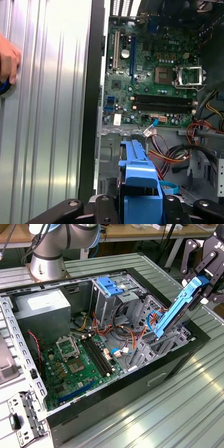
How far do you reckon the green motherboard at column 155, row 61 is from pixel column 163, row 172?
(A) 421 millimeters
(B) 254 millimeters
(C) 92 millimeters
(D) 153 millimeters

B

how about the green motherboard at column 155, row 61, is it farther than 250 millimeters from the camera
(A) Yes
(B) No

A

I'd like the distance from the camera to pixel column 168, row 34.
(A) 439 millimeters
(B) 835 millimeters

A

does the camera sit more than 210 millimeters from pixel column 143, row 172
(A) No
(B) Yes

A

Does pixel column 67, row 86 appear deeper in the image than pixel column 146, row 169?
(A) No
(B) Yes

B

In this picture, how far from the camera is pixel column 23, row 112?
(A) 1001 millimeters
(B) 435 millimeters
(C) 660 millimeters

B

